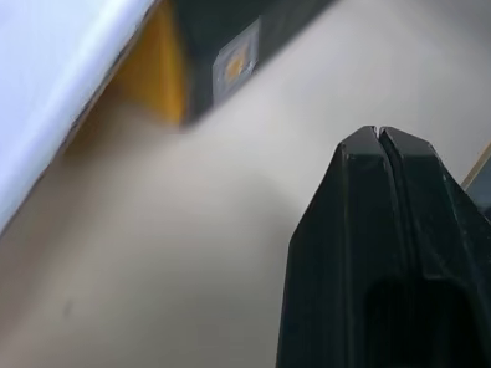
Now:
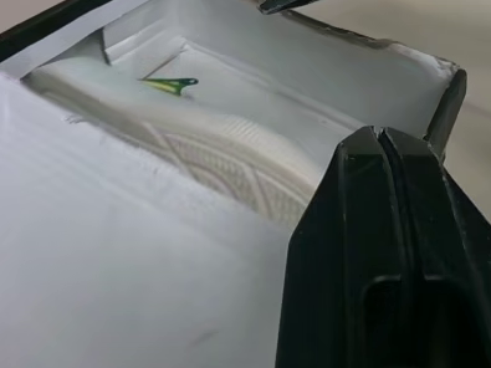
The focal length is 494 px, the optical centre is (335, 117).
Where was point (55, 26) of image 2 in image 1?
out of view
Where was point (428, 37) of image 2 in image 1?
out of view
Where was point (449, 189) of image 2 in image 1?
on the gripper
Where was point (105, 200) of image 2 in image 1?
out of view
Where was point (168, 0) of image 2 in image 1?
out of view
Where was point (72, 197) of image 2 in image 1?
out of view
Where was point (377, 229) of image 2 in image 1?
on the gripper
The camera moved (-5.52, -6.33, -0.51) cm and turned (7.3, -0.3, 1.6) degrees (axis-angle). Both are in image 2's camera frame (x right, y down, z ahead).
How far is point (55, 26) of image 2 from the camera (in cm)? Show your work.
Match in image 1: out of view, so can't triangulate
Depth ≈ 22.4 cm
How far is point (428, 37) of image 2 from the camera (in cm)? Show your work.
Match in image 1: out of view, so can't triangulate
Depth ≈ 36.7 cm
